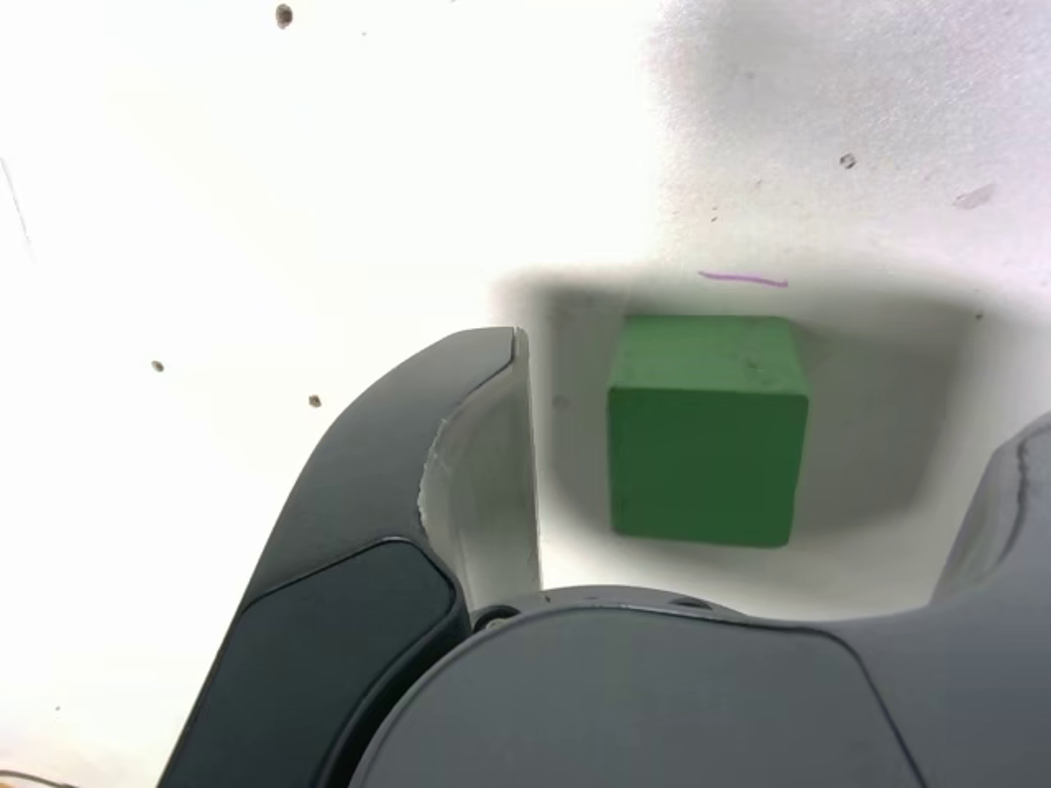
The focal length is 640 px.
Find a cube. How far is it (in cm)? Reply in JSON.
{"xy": [708, 429], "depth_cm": 13.7}
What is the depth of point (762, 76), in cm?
13.5
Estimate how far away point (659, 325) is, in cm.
16.1
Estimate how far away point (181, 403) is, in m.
0.222
